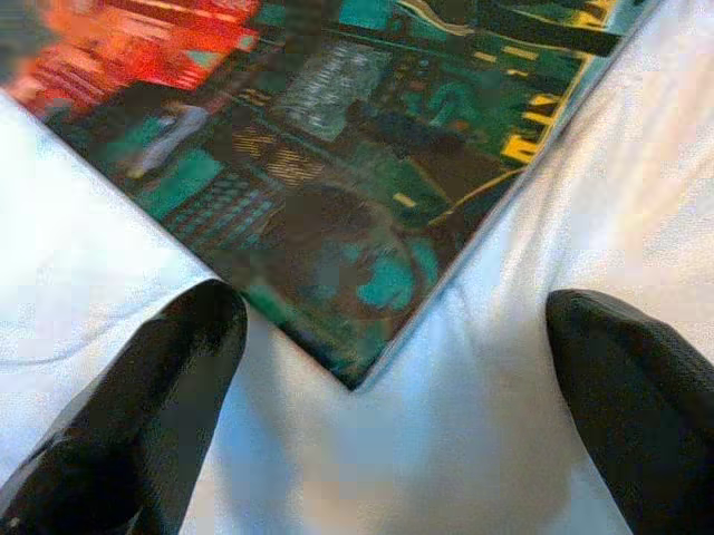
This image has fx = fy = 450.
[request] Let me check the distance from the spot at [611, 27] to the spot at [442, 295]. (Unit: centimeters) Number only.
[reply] 7.7
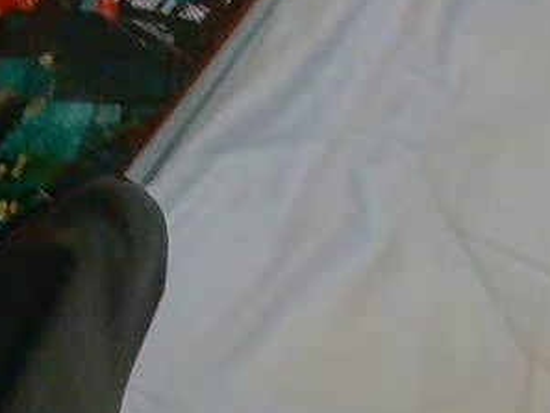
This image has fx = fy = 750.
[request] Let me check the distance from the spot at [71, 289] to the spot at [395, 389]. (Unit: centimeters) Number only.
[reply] 16.0
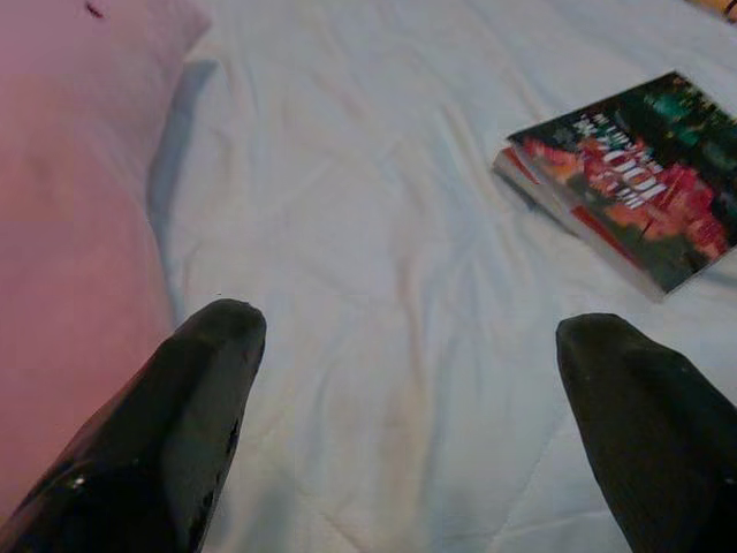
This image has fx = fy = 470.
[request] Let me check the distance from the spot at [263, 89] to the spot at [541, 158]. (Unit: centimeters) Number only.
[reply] 22.9
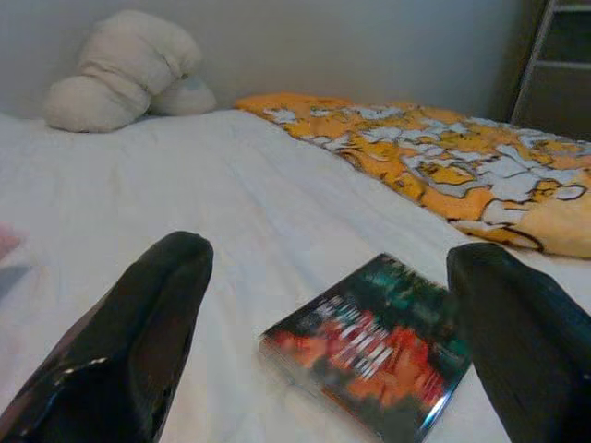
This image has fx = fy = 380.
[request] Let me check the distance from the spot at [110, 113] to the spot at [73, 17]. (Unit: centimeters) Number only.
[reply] 28.5
